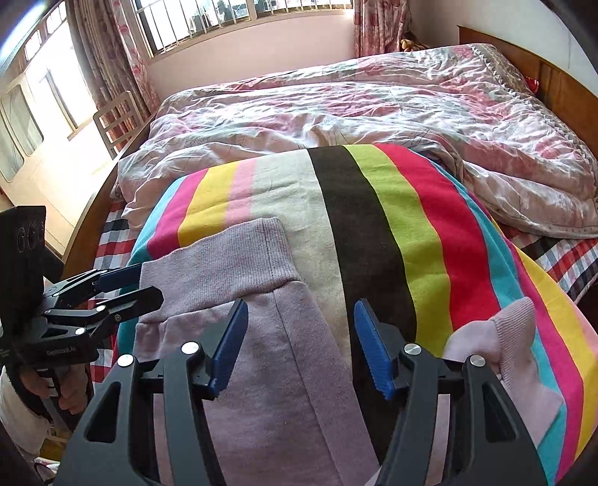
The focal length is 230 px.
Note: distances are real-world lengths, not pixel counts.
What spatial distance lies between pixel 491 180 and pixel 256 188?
18.90 inches

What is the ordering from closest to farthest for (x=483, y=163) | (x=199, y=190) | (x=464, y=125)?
(x=199, y=190)
(x=483, y=163)
(x=464, y=125)

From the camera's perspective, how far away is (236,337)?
0.096 metres

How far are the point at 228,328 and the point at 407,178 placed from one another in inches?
8.20

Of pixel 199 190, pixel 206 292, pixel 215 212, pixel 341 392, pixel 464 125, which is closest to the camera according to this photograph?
pixel 341 392

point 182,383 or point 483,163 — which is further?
point 483,163

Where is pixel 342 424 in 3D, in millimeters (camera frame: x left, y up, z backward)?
(-24, -100, -101)

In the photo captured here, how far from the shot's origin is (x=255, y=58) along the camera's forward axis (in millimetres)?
1213

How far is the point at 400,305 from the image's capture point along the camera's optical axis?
136mm

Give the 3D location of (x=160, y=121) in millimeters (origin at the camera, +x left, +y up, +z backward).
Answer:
(593, 536, -739)

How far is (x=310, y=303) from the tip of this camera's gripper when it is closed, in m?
0.009

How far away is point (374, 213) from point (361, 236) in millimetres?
27

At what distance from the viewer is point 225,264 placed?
0.159 m

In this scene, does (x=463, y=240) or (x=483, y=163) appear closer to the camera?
(x=463, y=240)

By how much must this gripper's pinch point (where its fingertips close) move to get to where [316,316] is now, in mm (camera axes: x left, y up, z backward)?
(-8, -4, -3)

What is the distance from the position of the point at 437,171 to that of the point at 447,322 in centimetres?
18.1

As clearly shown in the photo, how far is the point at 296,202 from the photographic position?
0.189 metres

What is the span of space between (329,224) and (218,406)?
0.147 m

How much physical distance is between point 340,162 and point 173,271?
0.632 feet

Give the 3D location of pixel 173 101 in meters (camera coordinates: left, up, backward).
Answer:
(0.604, 0.699, -0.818)

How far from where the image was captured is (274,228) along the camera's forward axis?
0.168 m

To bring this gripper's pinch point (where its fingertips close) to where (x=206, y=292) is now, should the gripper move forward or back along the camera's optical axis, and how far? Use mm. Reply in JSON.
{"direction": "forward", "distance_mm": 21}

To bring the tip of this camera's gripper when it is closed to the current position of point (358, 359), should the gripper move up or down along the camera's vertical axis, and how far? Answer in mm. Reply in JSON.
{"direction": "down", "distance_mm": 29}

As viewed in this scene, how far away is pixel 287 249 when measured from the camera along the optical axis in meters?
0.159

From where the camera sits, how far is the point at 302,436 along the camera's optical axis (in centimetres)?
10.0

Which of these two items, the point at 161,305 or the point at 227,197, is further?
the point at 227,197

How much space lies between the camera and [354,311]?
135 millimetres
